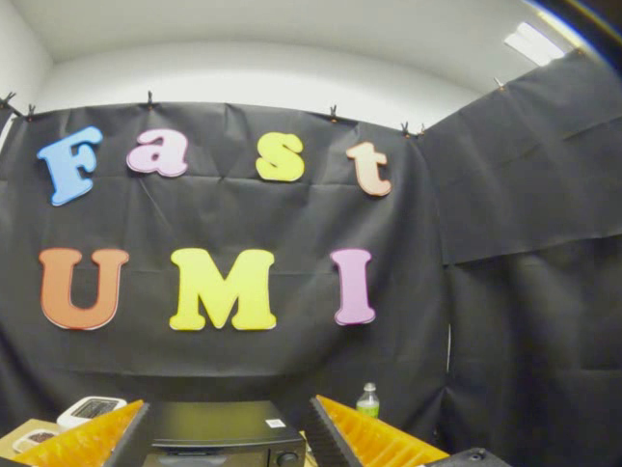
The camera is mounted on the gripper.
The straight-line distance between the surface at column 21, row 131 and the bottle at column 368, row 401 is 174 cm.
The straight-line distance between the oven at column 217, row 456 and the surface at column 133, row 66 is 192 cm.
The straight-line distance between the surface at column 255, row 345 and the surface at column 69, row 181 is 96 cm.
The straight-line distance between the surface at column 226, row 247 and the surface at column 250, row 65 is 125 cm.
